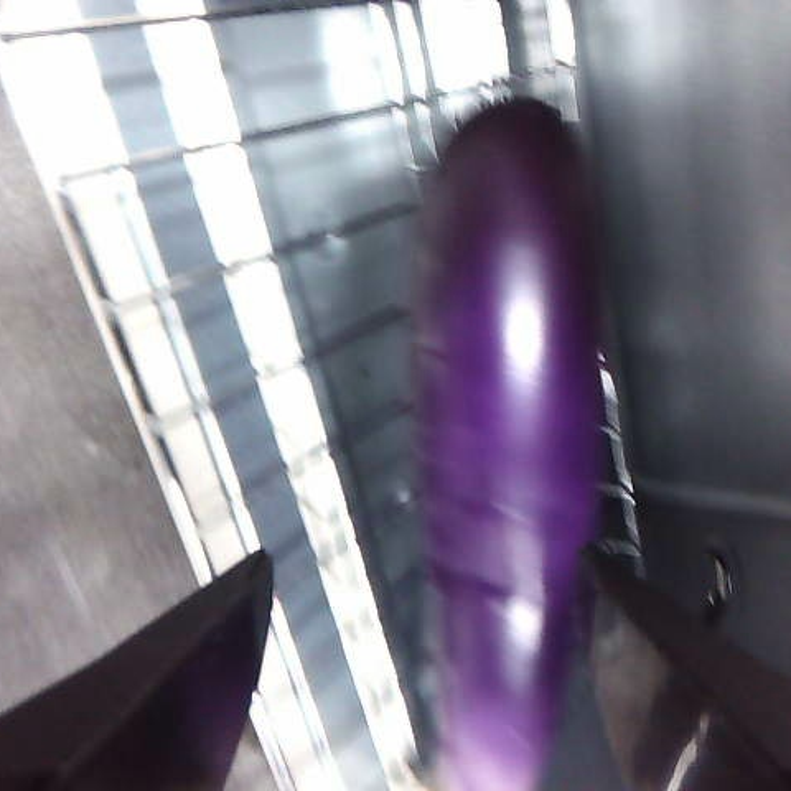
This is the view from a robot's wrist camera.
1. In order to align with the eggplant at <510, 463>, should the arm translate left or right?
right
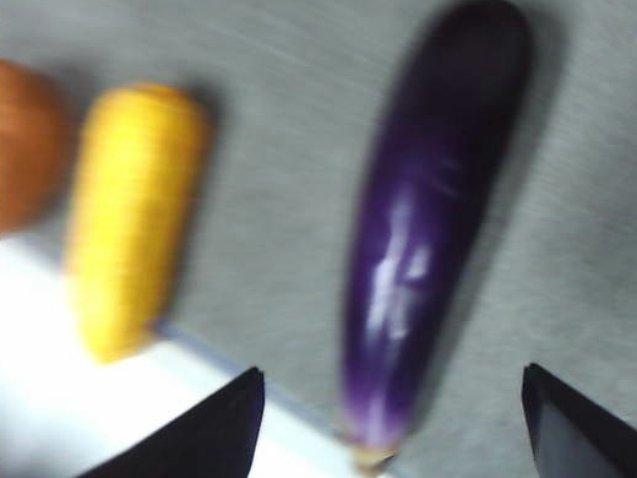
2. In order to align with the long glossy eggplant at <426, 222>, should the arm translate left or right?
right
